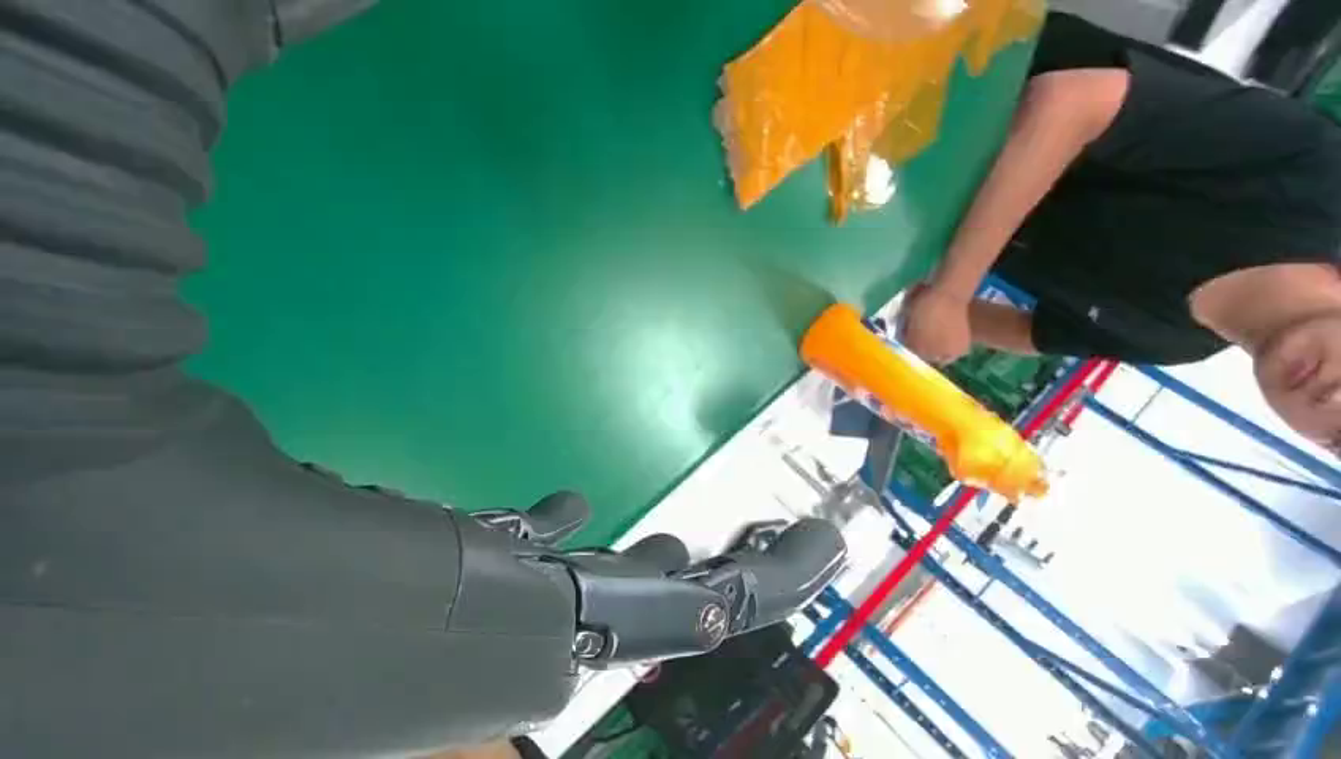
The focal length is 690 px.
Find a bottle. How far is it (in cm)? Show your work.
Position in the image: (1012, 459)
Opposite edges: (914, 428), (950, 380)
Size in pixels = sqrt((950 - 914)^2 + (428 - 380)^2) = 60 px
Real size: about 5.4 cm
Depth = focal length * real size / size in pixels = 690 * 5.4 / 60 = 62.1 cm
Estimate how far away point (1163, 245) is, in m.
0.786
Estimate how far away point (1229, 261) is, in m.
0.745
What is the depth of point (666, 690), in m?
1.532
